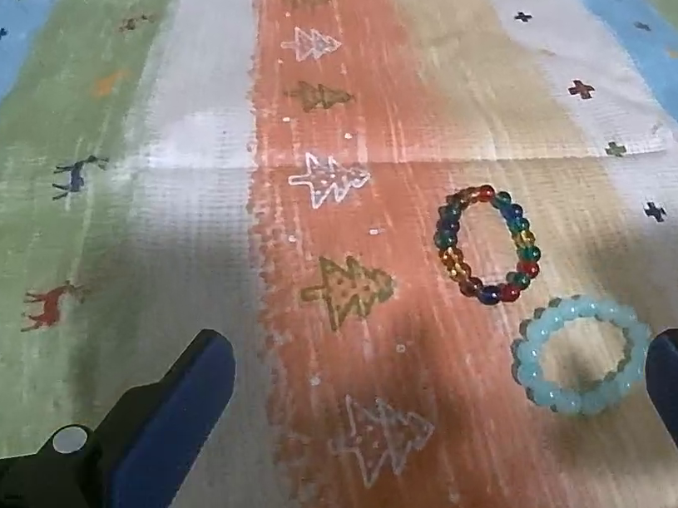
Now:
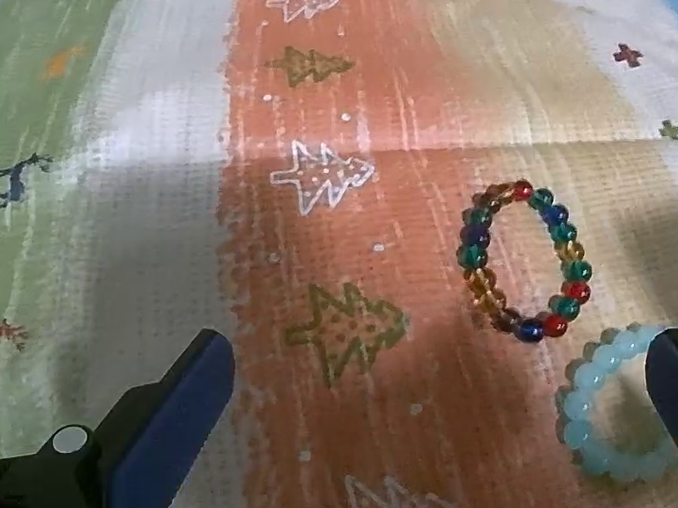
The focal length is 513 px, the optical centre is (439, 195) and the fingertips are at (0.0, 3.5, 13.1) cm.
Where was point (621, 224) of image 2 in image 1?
[567, 218]
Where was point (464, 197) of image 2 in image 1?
[440, 197]
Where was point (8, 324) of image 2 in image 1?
[71, 284]
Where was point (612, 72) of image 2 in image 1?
[567, 103]
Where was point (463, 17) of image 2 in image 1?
[444, 59]
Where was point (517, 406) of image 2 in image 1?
[480, 351]
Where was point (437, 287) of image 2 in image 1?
[419, 261]
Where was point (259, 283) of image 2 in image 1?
[280, 257]
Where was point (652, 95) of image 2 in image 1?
[601, 121]
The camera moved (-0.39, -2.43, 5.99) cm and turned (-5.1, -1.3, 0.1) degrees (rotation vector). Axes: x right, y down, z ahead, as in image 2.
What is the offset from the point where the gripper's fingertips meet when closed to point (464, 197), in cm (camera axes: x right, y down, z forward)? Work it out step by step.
In image 1: (440, 197)
Lens distortion: small
Without the rotation = (440, 197) rotated by (5.1, 1.3, -0.1) degrees = (452, 151)
Shift in y = 151 - 197 = -46 px
Pixels from centre = 151 - 195 = -44 px
Depth = (focal length * move down - pixels from centre * move ahead) / shift = (513 * (-2.43) - (-44) * 5.99) / (-46) = (-1246.59 - (-263.56)) / (-46) = -983.03 / (-46) = 21.4 cm
Right of the camera = (x - centre x) * depth / focal length = (464 - 439) * 21.4 / 513 = 1.0 cm
Down from the camera = (y - centre y) * depth / focal length = (197 - 195) * 21.4 / 513 = 0.1 cm
Offset = (right, down, depth) - fingertips = (1.0, 0.1, 21.4) - (0.0, 3.5, 13.1) = (1.0, -3.4, 8.3) cm
Between the fingers? no
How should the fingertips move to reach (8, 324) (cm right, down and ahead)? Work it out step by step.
In image 1: (71, 284)
Lens distortion: too large to triangulate
Estimated depth: about 13.8 cm
Right of the camera: about -16.3 cm
Down from the camera: about 4.9 cm
Offset = (right, down, depth) - fingertips = (-16.3, 4.9, 13.8) - (0.0, 3.5, 13.1) = (-16.3, 1.4, 0.7) cm
Between the fingers? no
